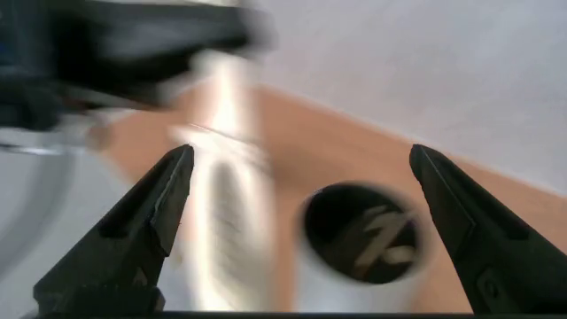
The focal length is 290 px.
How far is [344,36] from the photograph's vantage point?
2.494ft

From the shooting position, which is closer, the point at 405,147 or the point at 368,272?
the point at 368,272

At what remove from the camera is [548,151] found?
593mm

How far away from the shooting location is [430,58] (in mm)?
651

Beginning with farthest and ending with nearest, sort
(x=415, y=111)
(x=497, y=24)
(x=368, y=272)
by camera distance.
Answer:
(x=415, y=111)
(x=497, y=24)
(x=368, y=272)

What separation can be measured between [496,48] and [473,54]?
0.039 m

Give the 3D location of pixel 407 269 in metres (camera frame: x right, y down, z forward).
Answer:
(0.133, 0.118, 0.306)

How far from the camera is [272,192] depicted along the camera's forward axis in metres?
0.679

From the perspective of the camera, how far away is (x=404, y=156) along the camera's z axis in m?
0.751

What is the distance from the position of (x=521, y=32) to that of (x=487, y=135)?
0.717 feet

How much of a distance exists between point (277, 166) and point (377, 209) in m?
0.420

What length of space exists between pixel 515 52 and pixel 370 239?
50.0 centimetres

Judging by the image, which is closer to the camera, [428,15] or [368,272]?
[368,272]

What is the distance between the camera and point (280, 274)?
51.3 cm

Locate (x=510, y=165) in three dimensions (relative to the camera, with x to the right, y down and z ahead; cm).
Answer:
(51.9, 1.6, 65.2)

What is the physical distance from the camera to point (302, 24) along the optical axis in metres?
0.825

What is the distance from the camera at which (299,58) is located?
35.12 inches

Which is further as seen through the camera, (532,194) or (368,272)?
(532,194)

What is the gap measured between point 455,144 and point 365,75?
0.937 feet

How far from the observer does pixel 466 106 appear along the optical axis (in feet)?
2.139

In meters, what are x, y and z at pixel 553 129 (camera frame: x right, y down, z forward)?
(0.538, -0.056, 0.570)

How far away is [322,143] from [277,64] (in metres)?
0.325

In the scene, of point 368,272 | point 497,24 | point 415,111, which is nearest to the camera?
point 368,272
